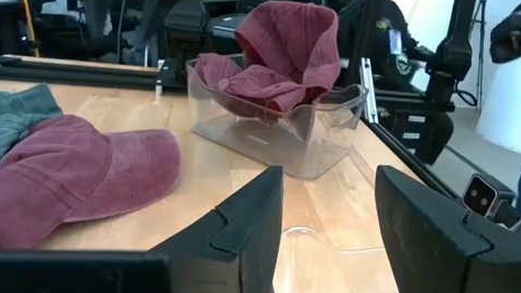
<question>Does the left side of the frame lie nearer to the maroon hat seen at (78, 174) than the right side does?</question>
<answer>yes</answer>
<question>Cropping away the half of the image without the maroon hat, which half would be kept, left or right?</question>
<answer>left</answer>
